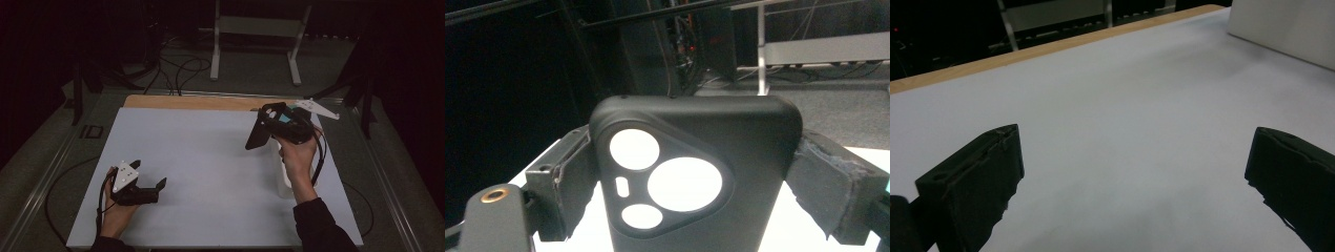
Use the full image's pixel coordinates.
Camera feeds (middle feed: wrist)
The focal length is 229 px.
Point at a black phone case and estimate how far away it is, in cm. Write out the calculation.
Pixel: (692, 178)
Edge pixels: (599, 174), (785, 174)
Size in pixels = 785 − 599 = 186 px
True size ≈ 7.2 cm
Depth = focal length × true size ÷ size in pixels = 229 × 7.2 ÷ 186 = 8.9 cm
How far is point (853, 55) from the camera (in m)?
1.33
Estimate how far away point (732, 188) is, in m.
0.09
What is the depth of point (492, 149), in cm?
103.3
